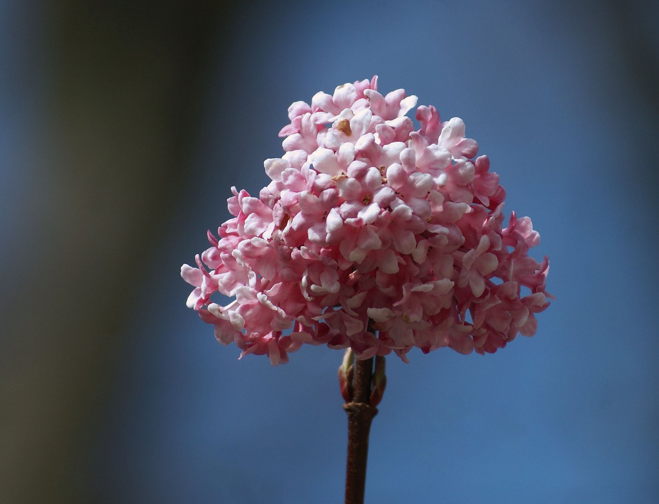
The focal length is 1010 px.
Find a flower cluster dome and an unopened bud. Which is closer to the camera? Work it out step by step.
Flower cluster dome: at (371, 240), depth ≈ 16.7 cm
Unopened bud: at (347, 375), depth ≈ 19.7 cm
Comparison: 16.7 < 19.7
Closer to the camera: flower cluster dome
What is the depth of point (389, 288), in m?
0.17
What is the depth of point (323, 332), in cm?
17.8
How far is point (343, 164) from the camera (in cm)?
17.4
